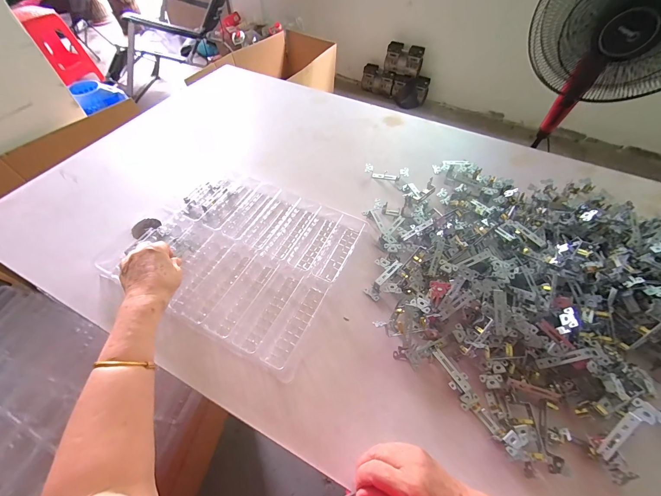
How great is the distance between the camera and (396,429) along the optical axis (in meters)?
0.410

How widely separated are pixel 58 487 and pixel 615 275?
801 mm

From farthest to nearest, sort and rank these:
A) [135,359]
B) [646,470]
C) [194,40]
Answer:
[194,40]
[646,470]
[135,359]

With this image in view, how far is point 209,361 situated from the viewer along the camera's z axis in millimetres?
462

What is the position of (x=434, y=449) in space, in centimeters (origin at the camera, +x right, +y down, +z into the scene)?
(14.7, 28.6, 39.9)

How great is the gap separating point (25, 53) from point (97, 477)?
191.2 centimetres

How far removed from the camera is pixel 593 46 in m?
0.782

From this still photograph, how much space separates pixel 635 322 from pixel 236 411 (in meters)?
0.668

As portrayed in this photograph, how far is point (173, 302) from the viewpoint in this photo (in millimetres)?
511

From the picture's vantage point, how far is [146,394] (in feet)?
1.119

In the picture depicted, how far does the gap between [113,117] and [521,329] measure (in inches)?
83.16

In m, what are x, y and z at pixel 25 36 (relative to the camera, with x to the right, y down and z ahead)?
(-1.378, -0.956, 1.274)

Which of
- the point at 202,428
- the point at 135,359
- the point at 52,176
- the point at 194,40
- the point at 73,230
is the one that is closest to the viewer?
the point at 135,359

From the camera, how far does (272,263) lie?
560 mm

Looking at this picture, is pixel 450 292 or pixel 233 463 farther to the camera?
pixel 233 463

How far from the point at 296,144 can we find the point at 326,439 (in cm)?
71.1

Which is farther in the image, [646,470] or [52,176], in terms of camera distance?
[52,176]

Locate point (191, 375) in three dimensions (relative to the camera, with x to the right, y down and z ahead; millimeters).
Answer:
(-221, 203, 449)

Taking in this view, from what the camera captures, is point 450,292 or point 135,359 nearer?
point 135,359

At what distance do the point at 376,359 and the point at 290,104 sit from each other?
0.809 meters

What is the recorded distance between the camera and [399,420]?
41.8 cm

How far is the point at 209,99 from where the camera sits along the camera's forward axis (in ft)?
3.060

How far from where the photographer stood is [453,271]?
1.625 ft
